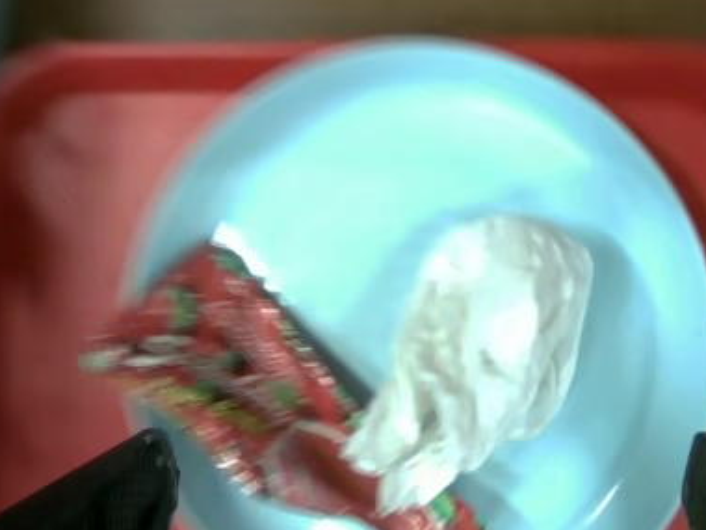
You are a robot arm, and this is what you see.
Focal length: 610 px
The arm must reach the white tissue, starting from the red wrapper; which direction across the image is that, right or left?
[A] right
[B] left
[A]
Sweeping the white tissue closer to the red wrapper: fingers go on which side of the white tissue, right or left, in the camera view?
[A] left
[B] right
[B]
